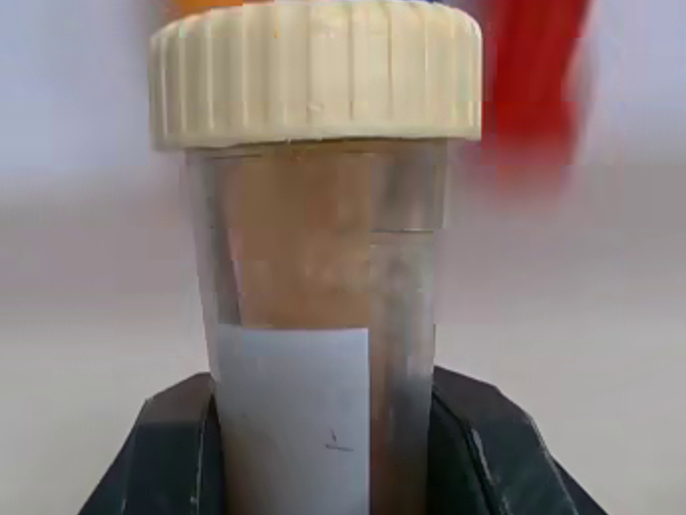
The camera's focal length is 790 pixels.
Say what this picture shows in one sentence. A clear plastic container with a ribbed cream screw cap and a white label stands upright between two dark gripper fingers.
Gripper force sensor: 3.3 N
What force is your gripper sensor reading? 3.3 N
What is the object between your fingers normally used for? Storing samples or small contents
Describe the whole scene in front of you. A see-through container with a cream lid fills the middle of the view, with a white label on its front and something brownish visible through its wall. My dark gripper fingers are on either side of it near the bottom. The background is pale and blurred, with a red shape at the upper right and a bit of orange at the top edge.
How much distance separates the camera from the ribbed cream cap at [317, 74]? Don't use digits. Three inches.
